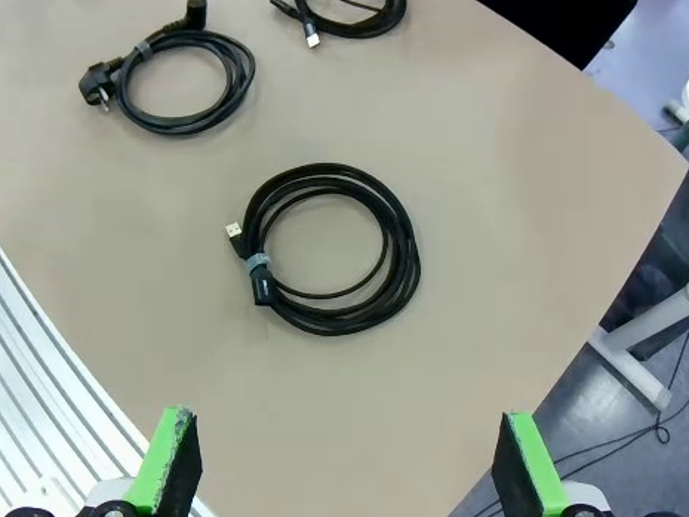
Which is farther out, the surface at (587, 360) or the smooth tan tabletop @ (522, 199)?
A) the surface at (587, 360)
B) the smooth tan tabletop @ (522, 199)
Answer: A
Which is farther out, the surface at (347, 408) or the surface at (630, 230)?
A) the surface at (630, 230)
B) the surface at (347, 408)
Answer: A
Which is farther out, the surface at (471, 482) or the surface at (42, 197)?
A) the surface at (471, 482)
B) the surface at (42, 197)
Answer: B
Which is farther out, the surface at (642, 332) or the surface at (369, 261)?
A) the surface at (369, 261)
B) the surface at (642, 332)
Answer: B
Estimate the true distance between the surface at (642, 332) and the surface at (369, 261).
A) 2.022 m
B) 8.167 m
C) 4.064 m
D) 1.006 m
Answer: D
